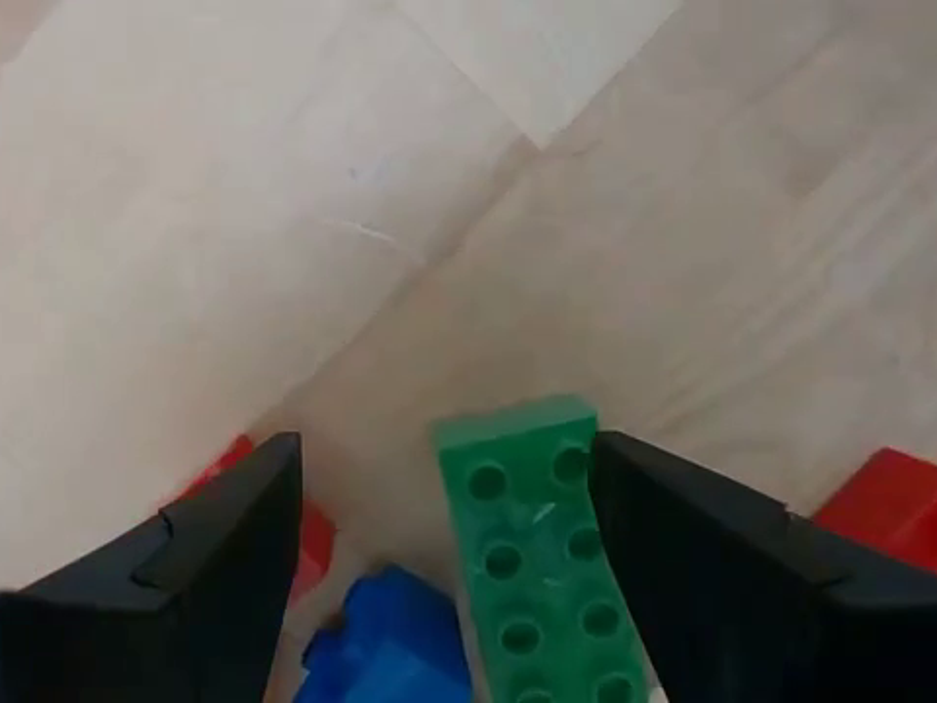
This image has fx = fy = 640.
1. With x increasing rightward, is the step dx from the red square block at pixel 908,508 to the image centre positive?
No
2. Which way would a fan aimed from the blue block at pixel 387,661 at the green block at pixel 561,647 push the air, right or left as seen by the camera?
Right
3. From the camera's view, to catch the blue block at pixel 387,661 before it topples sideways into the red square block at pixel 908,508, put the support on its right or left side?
Right
